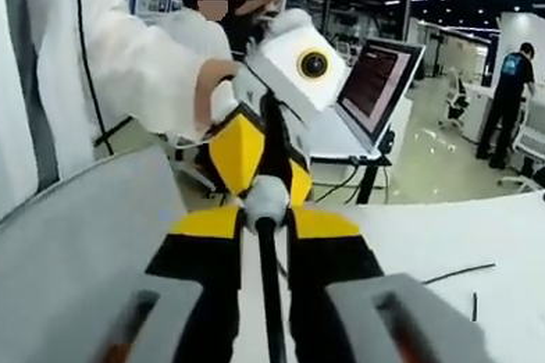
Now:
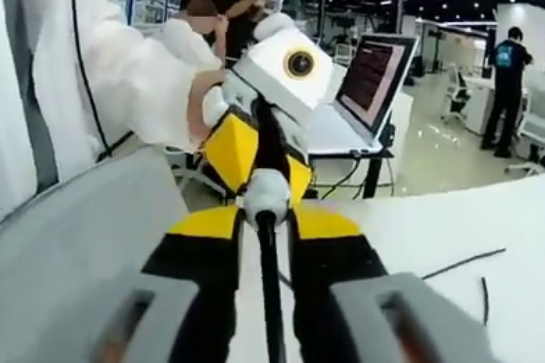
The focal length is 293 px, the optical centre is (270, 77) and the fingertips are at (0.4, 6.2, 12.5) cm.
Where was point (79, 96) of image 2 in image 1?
[82, 91]
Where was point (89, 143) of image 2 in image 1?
[91, 142]
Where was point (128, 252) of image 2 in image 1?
[128, 253]
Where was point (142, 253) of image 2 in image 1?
[144, 254]
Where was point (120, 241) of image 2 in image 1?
[119, 242]
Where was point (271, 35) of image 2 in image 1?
[286, 32]
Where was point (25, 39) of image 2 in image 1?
[29, 36]
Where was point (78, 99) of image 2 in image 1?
[81, 94]
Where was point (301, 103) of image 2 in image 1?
[310, 104]
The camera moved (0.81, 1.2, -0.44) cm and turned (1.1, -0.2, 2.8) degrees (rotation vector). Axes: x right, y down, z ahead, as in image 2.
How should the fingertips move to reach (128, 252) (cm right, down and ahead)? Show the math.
In image 1: (128, 253)
Lens distortion: too large to triangulate
Depth by eye: about 23.5 cm
Right of the camera: about -14.5 cm
Down from the camera: about 18.0 cm
From the fingertips = (right, down, depth) - fingertips = (-14.5, 18.0, 23.5) - (0.4, 6.2, 12.5) = (-14.9, 11.8, 11.0) cm
If I closed now, would that point be between the fingertips? no
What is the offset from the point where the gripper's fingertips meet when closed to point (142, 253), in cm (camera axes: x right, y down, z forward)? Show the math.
In image 1: (144, 254)
Lens distortion: too large to triangulate
Depth by eye: about 25.2 cm
Right of the camera: about -13.8 cm
Down from the camera: about 19.1 cm
From the fingertips = (right, down, depth) - fingertips = (-13.8, 19.1, 25.2) - (0.4, 6.2, 12.5) = (-14.2, 12.9, 12.7) cm
If I closed now, would that point be between the fingertips? no
